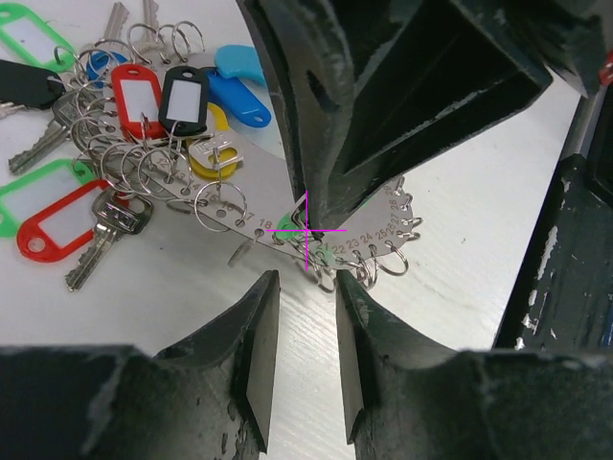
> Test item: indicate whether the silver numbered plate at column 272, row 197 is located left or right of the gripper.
Left.
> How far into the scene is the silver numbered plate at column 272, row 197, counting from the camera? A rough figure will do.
18 cm.
